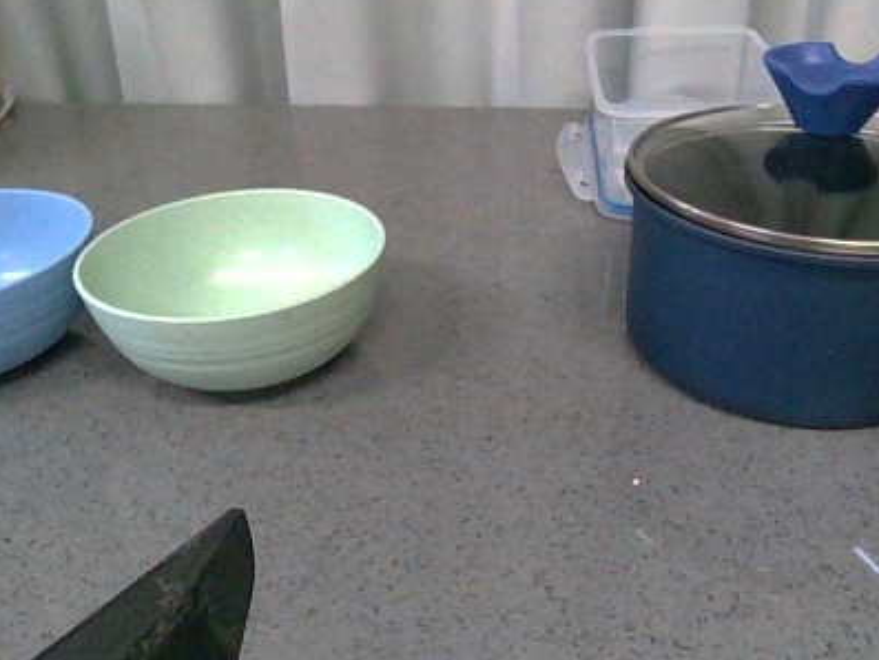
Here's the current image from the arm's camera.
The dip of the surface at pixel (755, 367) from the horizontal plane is 87°.
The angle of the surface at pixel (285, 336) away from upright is 15°.
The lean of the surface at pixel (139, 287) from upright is 29°.
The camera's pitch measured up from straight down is 59°.
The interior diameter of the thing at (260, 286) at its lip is 128mm.
